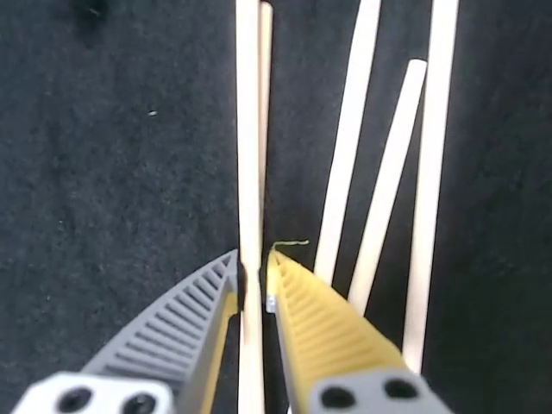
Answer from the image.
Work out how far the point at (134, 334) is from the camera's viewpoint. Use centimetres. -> 9.1
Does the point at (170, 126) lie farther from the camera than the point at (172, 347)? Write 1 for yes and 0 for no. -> 1
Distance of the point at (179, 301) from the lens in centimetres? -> 10.4
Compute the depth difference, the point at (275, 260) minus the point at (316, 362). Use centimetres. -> 4.2
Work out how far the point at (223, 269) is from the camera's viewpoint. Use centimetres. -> 12.0
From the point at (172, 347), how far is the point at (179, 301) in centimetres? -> 1.7
